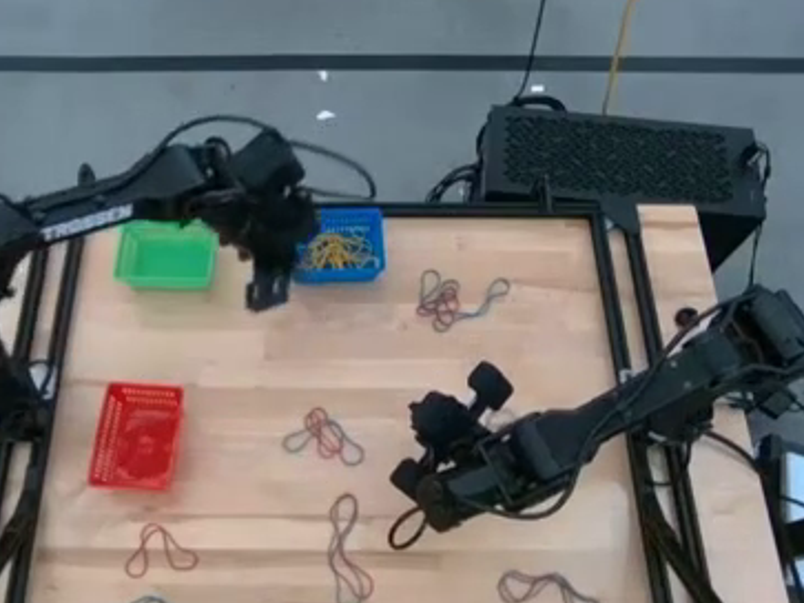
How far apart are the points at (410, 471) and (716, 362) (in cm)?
35.1
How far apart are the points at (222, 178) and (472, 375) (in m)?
0.377
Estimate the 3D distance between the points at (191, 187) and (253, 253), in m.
0.165
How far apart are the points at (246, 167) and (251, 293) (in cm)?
15.8
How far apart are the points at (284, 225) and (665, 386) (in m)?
0.443
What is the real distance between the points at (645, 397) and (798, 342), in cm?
14.6
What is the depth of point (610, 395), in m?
0.686
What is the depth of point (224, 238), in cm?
84.7
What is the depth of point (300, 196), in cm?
85.2
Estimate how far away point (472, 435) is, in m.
0.811
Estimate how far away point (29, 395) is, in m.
0.917
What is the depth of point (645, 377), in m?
0.672
